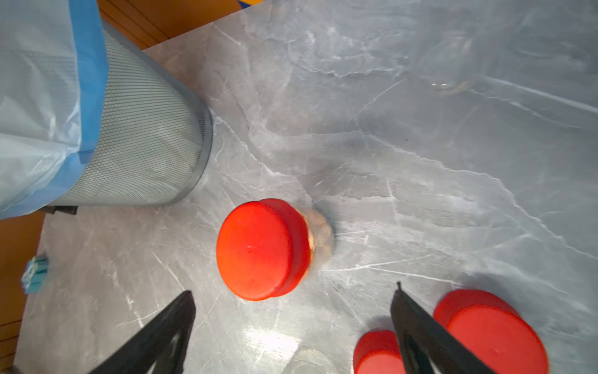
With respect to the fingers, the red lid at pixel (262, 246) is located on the left.
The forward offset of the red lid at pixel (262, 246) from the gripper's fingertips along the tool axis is 4.9 cm.
